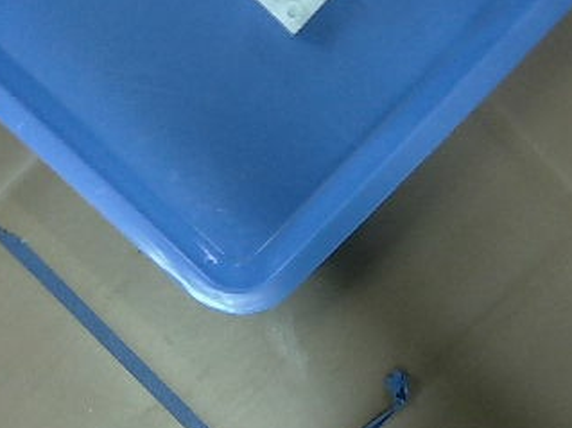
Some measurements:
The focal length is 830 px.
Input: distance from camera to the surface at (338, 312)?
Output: about 48.5 cm
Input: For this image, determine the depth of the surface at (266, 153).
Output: about 47.5 cm
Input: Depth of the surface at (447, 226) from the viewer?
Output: about 47.9 cm
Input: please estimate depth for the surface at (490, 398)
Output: about 49.2 cm
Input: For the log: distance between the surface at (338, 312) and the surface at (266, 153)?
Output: about 10.2 cm
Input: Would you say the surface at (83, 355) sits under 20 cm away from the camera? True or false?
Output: false
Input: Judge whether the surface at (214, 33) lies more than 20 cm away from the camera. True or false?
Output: true
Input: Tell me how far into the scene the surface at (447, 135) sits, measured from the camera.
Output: about 44.1 cm
